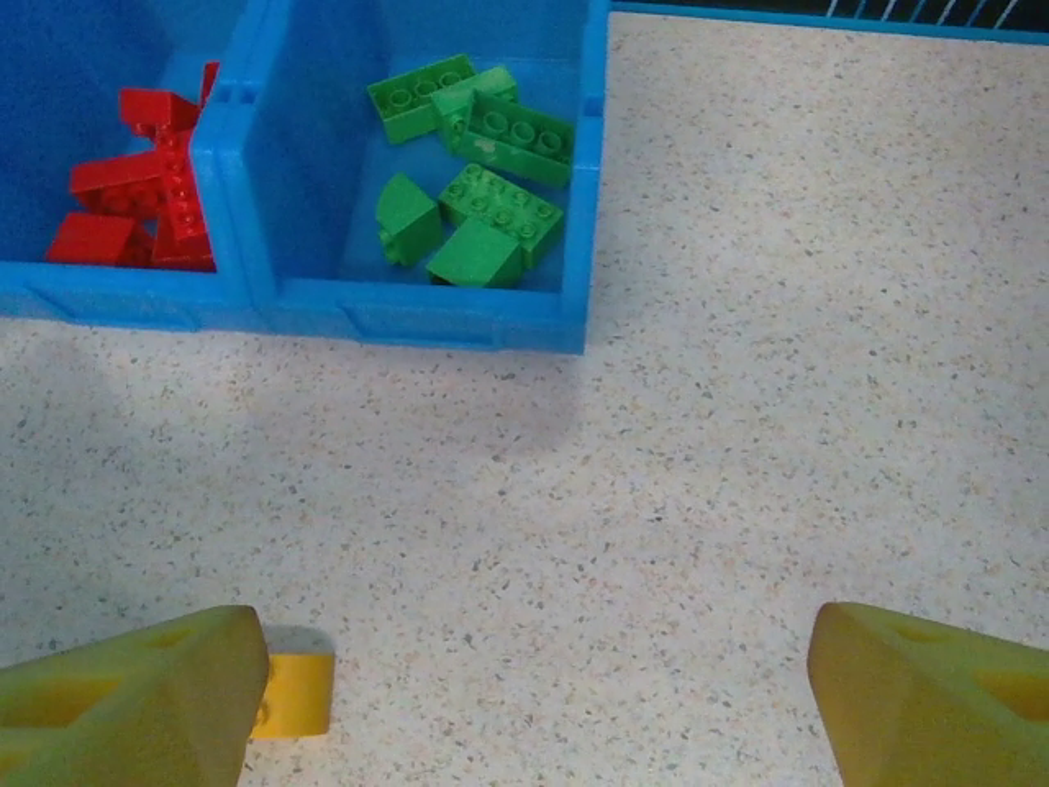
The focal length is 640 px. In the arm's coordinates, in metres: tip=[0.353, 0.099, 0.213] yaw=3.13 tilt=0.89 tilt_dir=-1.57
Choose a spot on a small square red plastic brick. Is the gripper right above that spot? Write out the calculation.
Small square red plastic brick: pixel (89, 238)
Where the gripper would land: (546, 677)
Offset right in the picture ≈ -0.235 m
Offset up in the picture ≈ 0.211 m
Picture right, in the arm's axes = (cos(yaw), sin(yaw)) = (cos(3.13), sin(3.13)) = (-1.000, 0.012)
Picture up, in the arm's axes = (-sin(yaw), cos(yaw)) = (-0.012, -1.000)
Move = offset right · picture right + offset up · picture up = -0.235 · (-1.000, 0.012) + 0.211 · (-0.012, -1.000) = (0.232, -0.214) m
New position = tip + move = (0.353, 0.099) + (0.232, -0.214) = (0.585, -0.115) m
Distance to move = √(0.232² + (-0.214)²) = 0.316 m
Lined up (within 0.02 m)? 0.316 ≥ 0.02, so no
